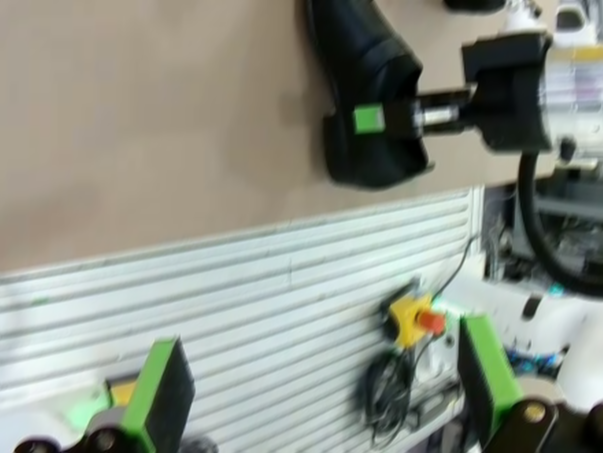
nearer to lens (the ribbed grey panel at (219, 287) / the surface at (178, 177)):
the surface at (178, 177)
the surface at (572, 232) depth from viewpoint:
250 centimetres
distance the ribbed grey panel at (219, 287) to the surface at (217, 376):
13 centimetres
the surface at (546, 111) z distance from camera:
31 centimetres
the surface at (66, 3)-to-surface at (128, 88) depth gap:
5 centimetres
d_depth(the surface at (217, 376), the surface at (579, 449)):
58 centimetres
